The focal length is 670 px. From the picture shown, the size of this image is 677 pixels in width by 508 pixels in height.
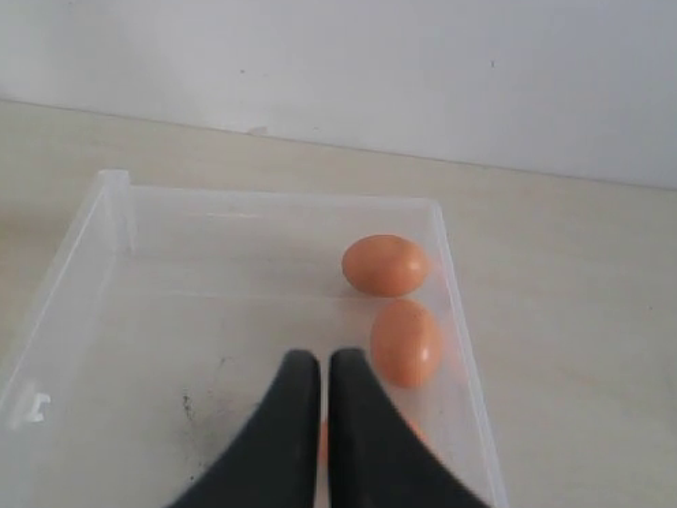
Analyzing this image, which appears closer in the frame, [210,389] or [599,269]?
[210,389]

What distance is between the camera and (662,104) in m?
0.55

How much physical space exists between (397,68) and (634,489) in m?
0.36

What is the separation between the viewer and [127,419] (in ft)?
1.33

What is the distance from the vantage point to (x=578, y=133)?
0.58 m

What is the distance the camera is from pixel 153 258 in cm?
51.4

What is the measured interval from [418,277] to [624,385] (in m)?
0.15

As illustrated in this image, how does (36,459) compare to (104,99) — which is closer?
(36,459)

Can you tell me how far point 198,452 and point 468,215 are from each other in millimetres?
301

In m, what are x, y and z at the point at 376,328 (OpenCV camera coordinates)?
(0.023, 0.046, 0.423)

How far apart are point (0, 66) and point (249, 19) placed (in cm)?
27.9

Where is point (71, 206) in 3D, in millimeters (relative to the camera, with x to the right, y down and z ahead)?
(-223, -40, 562)

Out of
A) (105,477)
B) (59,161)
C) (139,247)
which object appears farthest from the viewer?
(59,161)

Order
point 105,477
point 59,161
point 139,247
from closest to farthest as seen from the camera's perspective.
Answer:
point 105,477
point 139,247
point 59,161

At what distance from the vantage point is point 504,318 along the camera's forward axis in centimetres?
48.0

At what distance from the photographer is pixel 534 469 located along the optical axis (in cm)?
39.1

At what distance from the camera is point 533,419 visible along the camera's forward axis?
1.364 ft

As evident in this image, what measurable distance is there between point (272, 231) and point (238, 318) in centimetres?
8.2

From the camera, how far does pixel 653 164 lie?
0.59 metres

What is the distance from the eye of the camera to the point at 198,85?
629 millimetres

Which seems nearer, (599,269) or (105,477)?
(105,477)

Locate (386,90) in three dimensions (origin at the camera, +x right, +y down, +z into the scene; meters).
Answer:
(0.043, -0.145, 0.590)

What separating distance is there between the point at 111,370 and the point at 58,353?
3.4 cm
